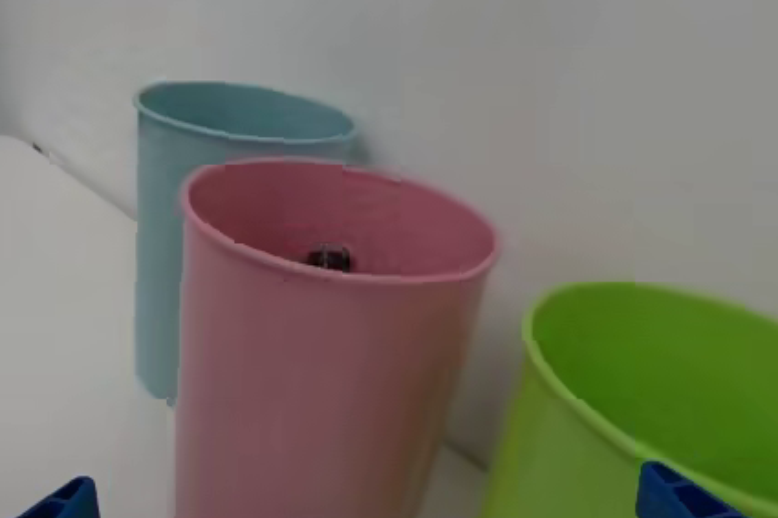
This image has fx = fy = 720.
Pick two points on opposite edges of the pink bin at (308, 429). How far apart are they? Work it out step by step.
Physical size ≈ 14.0 cm
Edge pixels: (180, 390), (451, 400)
Apparent size = √((451 − 180)² + (400 − 390)²) = 271 px
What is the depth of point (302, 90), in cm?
60.9
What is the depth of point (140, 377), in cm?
59.0
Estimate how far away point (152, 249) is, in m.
0.516
